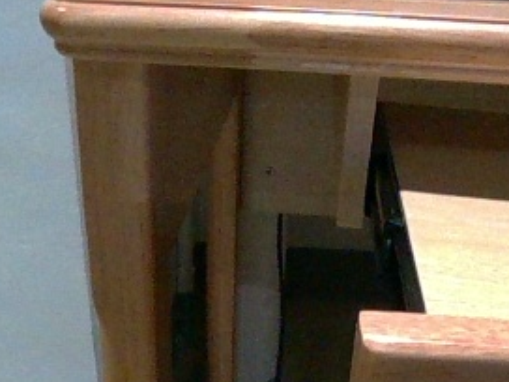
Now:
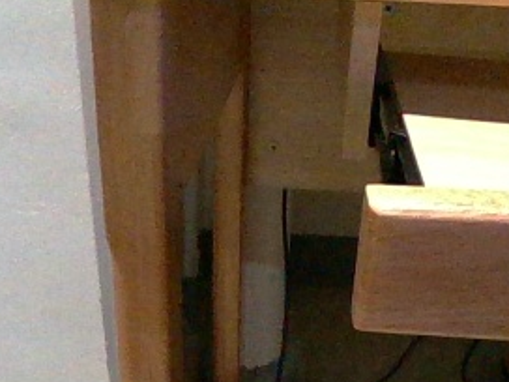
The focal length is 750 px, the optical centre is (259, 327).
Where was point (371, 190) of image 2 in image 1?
[364, 321]
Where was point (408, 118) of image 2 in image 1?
[406, 198]
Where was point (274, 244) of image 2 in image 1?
[269, 266]
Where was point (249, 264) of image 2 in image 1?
[244, 287]
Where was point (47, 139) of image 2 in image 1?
[36, 173]
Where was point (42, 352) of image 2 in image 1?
out of view
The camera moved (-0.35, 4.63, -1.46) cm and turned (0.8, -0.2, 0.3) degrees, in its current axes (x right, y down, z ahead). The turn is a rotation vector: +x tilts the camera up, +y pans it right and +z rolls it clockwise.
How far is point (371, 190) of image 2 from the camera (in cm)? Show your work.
Match in image 1: (364, 321)
Lens distortion: small
Without the rotation = (364, 321) rotated by (-0.8, 0.2, -0.3) degrees = (367, 331)
Disparity in y = 331 - 190 = 141 px
Pixels from centre = 331 - 327 = 4 px
Depth = (focal length * move down - pixels from centre * move ahead) / disparity = (750 * 4.63 - 4 * (-1.46)) / 141 = (3472.5 - (-5.84)) / 141 = 3478.34 / 141 = 24.7 cm
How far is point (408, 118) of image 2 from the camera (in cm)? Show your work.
Match in image 1: (406, 198)
Lens distortion: small
Without the rotation = (406, 198) rotated by (-0.8, 0.2, -0.3) degrees = (408, 208)
Disparity in y = 208 - 118 = 90 px
Pixels from centre = 208 - 327 = -119 px
Depth = (focal length * move down - pixels from centre * move ahead) / disparity = (750 * 4.63 - (-119) * (-1.46)) / 90 = (3472.5 - 173.74) / 90 = 3298.76 / 90 = 36.7 cm
